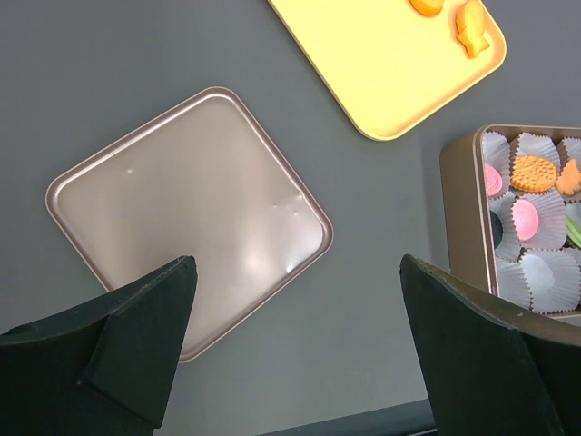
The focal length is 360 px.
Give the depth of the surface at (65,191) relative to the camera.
0.296 m.

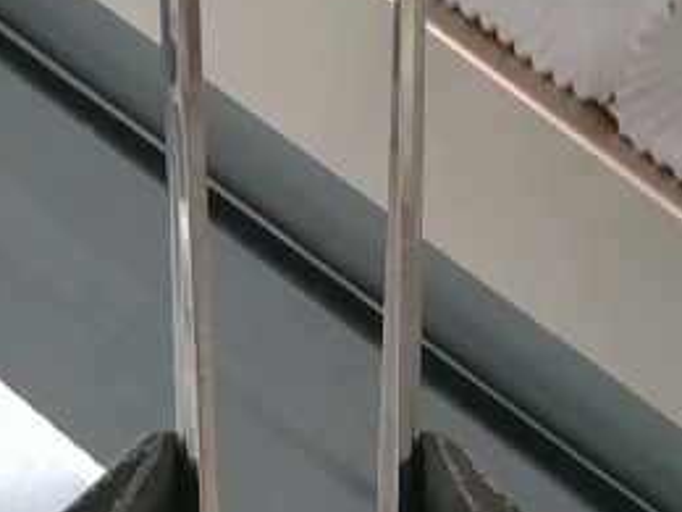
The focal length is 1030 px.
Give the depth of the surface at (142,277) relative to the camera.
0.356 m.

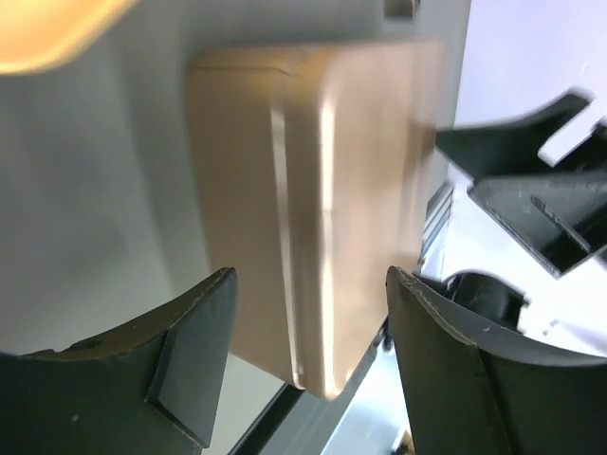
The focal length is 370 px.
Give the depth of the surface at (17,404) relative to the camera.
0.046 m.

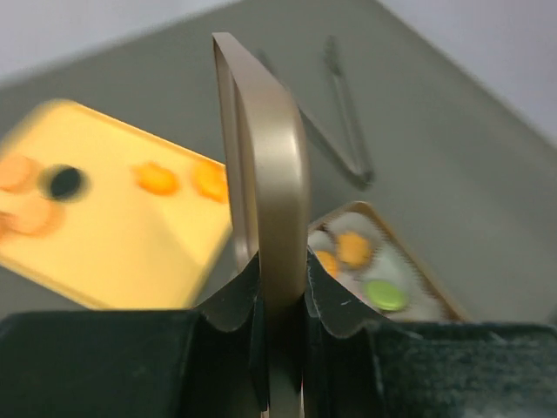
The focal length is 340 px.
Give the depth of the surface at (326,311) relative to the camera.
0.078 m.

